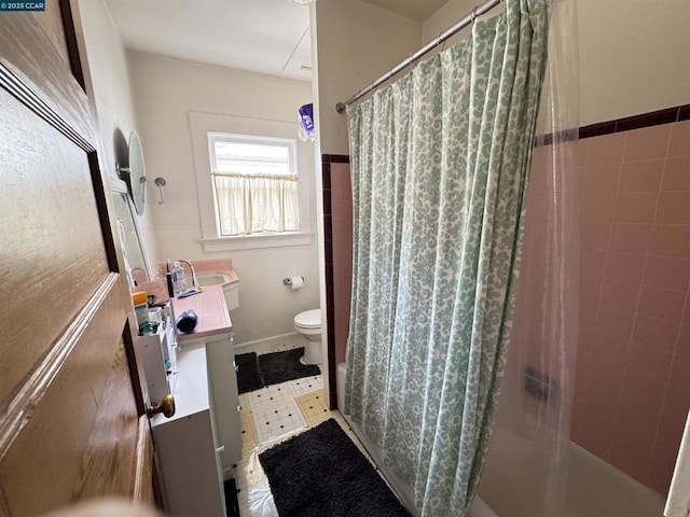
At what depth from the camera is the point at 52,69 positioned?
0.38m

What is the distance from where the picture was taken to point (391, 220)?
122 centimetres

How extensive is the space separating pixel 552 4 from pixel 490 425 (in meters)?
1.17

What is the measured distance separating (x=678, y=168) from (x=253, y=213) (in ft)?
8.25

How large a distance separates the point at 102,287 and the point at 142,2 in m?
1.91

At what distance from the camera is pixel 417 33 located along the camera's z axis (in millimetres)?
1757

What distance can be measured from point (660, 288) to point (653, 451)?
63 centimetres

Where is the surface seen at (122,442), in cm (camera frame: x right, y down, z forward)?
(-37, 30, 47)

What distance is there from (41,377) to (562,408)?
1.12m

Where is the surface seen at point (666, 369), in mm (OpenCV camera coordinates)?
(1164, 404, 1024)

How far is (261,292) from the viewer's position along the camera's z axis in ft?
8.73

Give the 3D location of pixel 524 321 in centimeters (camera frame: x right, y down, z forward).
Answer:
(58, 20, 91)

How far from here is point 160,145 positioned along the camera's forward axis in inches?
84.0

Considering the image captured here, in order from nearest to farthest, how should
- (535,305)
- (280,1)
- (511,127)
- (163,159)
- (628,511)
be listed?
(511,127), (535,305), (628,511), (280,1), (163,159)

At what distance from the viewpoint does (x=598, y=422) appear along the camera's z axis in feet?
3.96

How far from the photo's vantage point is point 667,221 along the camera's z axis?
98cm

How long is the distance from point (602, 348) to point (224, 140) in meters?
2.78

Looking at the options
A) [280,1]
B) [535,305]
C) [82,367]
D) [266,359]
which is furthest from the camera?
[266,359]

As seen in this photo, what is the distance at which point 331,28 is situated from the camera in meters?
1.52

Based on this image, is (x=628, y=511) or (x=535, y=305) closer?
(x=535, y=305)

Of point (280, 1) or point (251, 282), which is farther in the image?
point (251, 282)

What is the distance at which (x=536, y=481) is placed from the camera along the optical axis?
0.96 meters

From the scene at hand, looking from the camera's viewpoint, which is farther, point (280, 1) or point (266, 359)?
point (266, 359)
